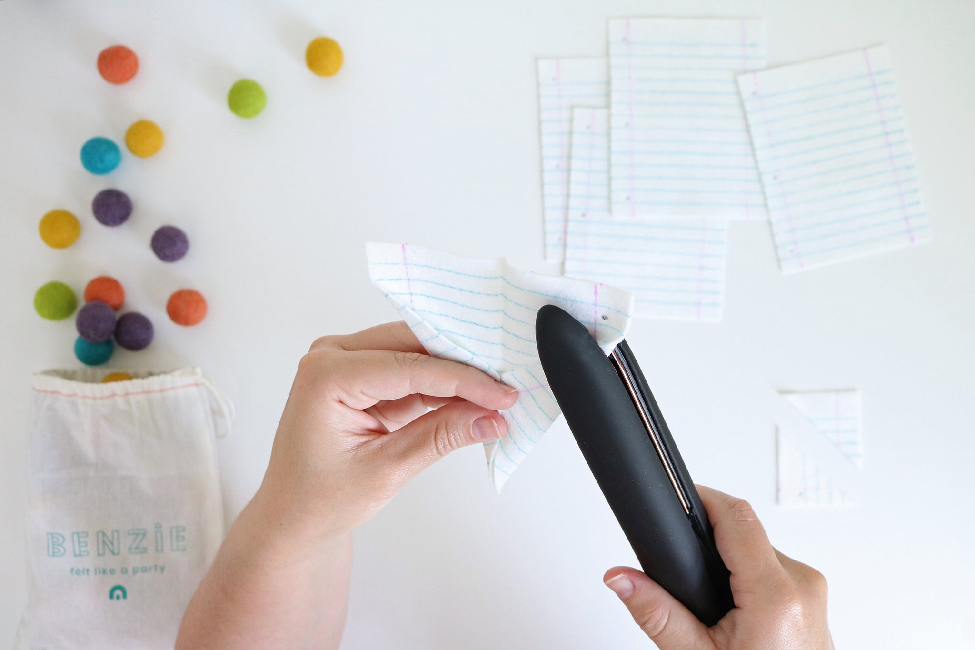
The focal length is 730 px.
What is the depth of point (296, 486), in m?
0.42
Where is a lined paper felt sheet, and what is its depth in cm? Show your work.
Position in the image: (494, 326)
Endpoints: (372, 243), (559, 410)
Apparent size = √((559 − 372)² + (410 − 243)²) = 251 px
Physical size ≈ 12.0 cm
Depth = focal length × physical size ÷ apparent size = 730 × 12.0 ÷ 251 = 34.9 cm
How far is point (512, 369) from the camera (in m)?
0.37
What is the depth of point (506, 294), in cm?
34.5
